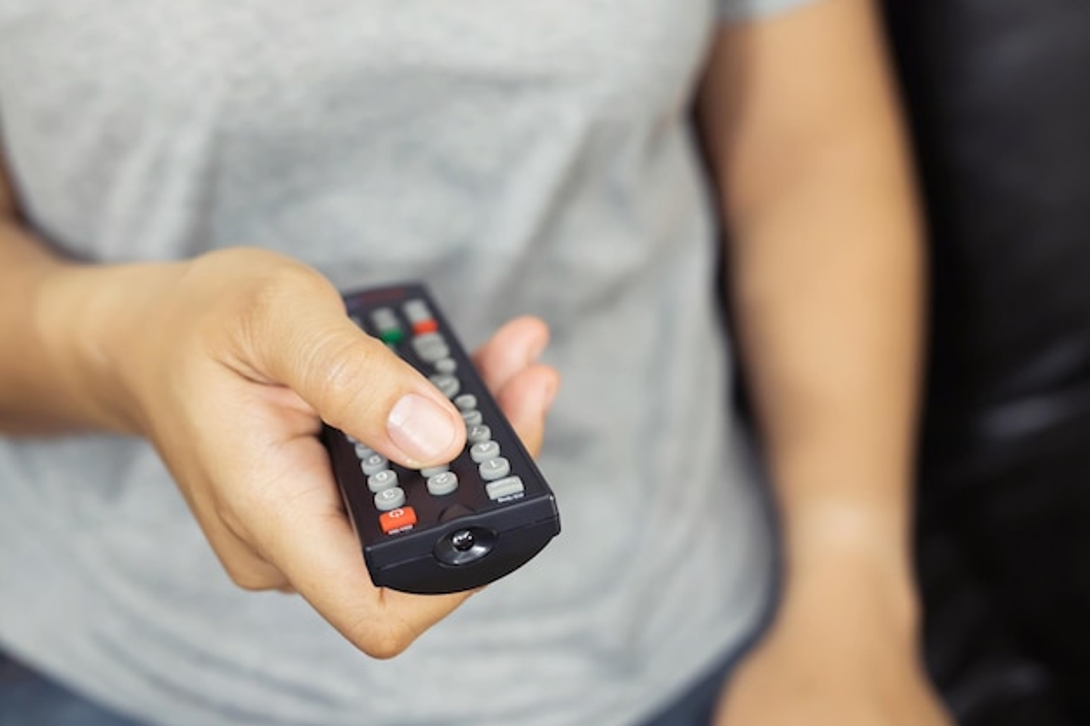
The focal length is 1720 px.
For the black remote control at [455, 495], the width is 54 millimetres.
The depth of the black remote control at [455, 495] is 500 millimetres.
